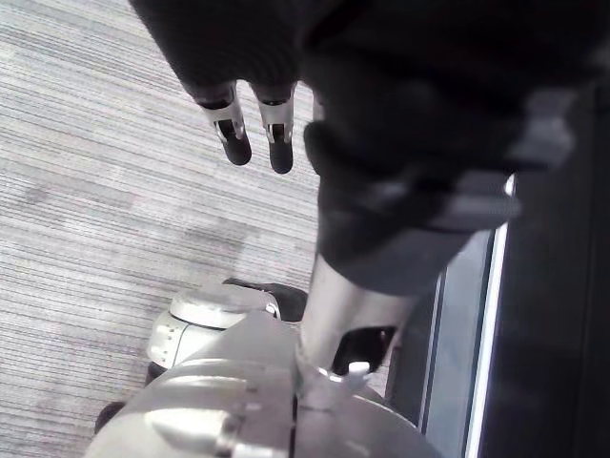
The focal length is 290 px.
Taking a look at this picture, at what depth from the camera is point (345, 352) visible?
79mm

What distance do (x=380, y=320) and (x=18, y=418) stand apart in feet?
2.167

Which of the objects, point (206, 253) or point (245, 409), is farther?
point (206, 253)

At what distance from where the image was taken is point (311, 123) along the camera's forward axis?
6.6 centimetres

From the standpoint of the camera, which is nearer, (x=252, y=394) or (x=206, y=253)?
(x=252, y=394)

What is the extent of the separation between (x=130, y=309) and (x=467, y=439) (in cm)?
58.6

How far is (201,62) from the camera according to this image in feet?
0.282

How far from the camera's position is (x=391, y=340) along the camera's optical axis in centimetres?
7.9

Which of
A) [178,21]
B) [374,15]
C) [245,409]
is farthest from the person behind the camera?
[245,409]

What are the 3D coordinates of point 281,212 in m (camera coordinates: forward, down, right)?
(0.555, -0.048, -0.061)

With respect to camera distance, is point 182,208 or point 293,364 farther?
point 182,208

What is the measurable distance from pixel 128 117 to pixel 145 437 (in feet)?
1.931

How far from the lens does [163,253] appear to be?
0.506m

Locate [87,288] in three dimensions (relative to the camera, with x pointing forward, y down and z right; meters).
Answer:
(0.476, 0.085, -0.374)

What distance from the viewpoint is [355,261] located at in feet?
0.207

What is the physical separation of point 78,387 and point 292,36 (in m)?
0.613

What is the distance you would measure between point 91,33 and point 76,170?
0.831 ft

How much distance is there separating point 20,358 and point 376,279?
63.9 cm

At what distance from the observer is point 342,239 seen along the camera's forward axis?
63mm

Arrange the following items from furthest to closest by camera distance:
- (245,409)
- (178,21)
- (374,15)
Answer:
(245,409)
(178,21)
(374,15)

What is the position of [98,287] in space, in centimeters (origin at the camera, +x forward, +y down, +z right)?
(48.0, 8.4, -35.8)

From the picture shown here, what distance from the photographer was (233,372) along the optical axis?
0.357ft

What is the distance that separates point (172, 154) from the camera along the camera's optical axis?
526mm
